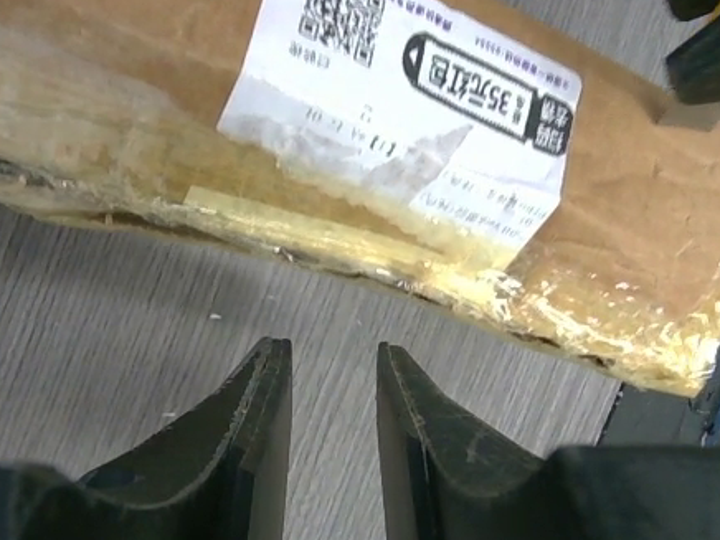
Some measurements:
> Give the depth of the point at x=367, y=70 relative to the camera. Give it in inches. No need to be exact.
5 in.
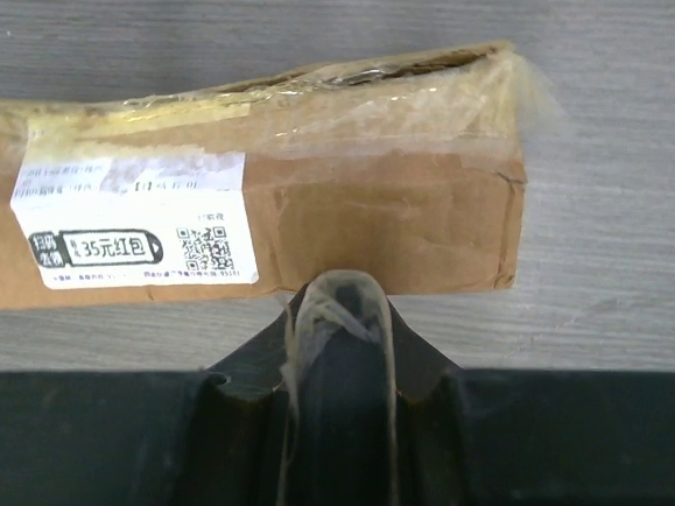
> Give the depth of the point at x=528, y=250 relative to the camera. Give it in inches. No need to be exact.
8 in.
